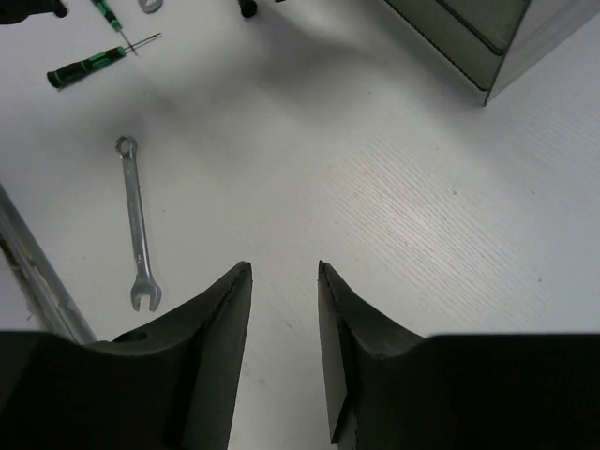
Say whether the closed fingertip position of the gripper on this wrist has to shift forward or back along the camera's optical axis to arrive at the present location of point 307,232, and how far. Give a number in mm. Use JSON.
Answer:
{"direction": "forward", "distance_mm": 178}

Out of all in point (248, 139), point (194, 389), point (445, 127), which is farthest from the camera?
point (248, 139)

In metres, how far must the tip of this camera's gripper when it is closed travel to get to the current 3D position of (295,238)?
0.180

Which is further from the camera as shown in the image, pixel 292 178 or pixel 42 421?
pixel 292 178

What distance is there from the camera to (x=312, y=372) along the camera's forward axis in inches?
11.88

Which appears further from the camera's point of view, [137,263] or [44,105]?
[44,105]

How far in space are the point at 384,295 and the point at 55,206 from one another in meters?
0.367

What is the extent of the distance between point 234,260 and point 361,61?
22.2cm

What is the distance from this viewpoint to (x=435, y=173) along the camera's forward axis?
12.18 inches

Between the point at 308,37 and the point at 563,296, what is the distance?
321 millimetres

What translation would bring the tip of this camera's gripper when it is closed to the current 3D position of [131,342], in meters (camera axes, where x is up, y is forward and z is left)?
(-0.005, -0.080, 0.026)

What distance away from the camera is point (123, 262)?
0.369 m

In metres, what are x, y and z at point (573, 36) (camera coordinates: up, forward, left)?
(0.162, 0.304, -0.228)

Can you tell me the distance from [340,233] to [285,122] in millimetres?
123

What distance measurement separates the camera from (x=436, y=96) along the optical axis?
0.322 meters

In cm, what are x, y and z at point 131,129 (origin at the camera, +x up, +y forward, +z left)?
(11.1, 40.1, 18.5)

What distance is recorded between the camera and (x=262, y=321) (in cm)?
32.1

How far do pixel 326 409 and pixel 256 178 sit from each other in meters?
0.211

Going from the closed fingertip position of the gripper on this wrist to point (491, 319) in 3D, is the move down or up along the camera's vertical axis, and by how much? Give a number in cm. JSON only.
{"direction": "down", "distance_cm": 5.1}

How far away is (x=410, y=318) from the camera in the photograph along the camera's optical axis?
29.1 centimetres

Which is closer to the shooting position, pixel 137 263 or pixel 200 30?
pixel 137 263

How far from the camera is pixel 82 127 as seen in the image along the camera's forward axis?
1.376 ft

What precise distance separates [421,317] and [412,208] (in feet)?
0.292

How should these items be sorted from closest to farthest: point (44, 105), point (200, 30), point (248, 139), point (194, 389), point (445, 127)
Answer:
1. point (194, 389)
2. point (445, 127)
3. point (248, 139)
4. point (200, 30)
5. point (44, 105)

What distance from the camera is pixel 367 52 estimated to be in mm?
348

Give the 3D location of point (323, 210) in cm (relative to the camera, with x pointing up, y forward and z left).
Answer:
(1.8, 32.7, -2.1)

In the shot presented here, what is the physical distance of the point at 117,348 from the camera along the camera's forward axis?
6.4 centimetres
